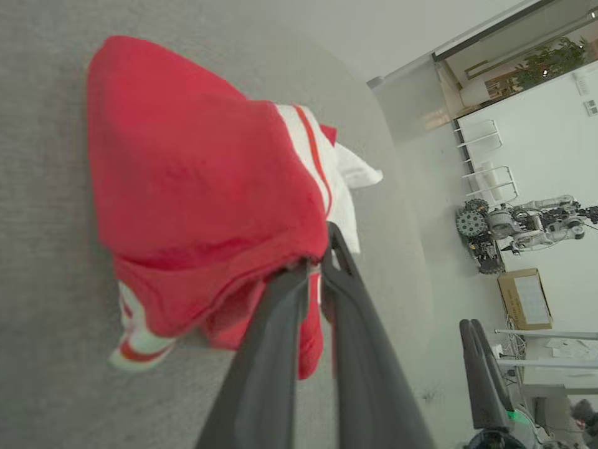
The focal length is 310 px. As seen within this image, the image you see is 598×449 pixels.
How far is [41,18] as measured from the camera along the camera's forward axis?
0.142 meters

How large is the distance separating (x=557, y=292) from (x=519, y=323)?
0.468 meters

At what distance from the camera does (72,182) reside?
5.40 inches

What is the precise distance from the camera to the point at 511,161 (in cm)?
306.8

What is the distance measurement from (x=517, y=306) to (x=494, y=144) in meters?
1.690

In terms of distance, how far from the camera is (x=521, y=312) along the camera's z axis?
114.62 inches

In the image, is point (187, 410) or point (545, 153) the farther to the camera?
point (545, 153)

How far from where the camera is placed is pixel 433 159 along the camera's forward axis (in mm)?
2573

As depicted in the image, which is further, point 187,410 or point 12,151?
point 187,410

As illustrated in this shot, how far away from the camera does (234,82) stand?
23.7cm

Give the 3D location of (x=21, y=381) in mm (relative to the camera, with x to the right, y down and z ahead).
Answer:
(-103, 58, 111)

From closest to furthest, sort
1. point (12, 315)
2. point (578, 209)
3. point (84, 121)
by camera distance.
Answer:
1. point (12, 315)
2. point (84, 121)
3. point (578, 209)

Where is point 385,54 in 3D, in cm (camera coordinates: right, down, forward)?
(26.9, -52.5, 91.4)

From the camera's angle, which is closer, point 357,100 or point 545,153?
point 357,100

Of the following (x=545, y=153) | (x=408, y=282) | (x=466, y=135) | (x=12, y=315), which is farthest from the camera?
(x=466, y=135)

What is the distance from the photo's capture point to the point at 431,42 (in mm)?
899

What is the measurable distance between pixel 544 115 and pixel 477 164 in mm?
767

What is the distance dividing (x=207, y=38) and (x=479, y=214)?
99.97 inches

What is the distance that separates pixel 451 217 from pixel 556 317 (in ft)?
5.176

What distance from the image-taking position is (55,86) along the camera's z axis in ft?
0.459

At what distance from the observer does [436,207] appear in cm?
228.8

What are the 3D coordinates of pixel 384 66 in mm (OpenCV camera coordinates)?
(283, -521, 978)

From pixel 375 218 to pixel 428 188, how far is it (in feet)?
6.897
